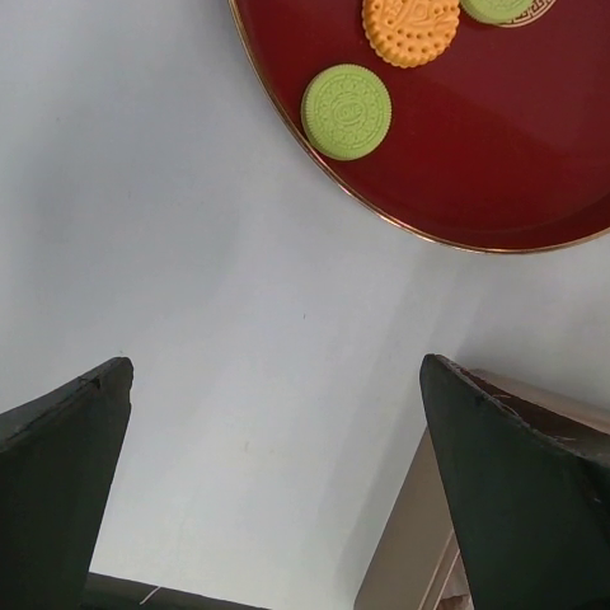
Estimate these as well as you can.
### Cutting the print down the middle and keeping only the left piece, would you still have most of the red plate near (533, 140)?
no

### Because of the orange cookie near (408, 32), which side of the frame is the risky lane, left or right?
right

### If you had to point to where the orange cookie near (408, 32) is, would you point left or right of centre?
right

